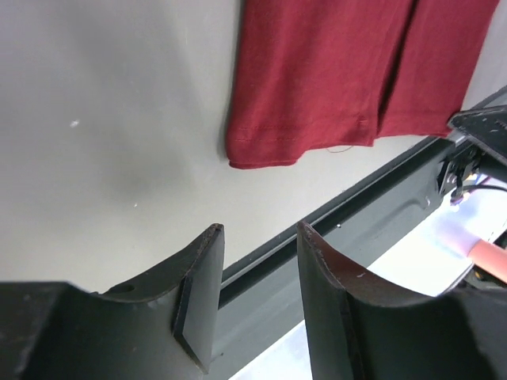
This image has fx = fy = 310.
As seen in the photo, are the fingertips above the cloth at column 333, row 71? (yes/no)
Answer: no
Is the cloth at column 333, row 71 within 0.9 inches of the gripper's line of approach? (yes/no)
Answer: no
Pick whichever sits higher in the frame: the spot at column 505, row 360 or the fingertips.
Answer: the fingertips
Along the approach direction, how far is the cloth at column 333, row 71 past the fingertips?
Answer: roughly 3.8 inches
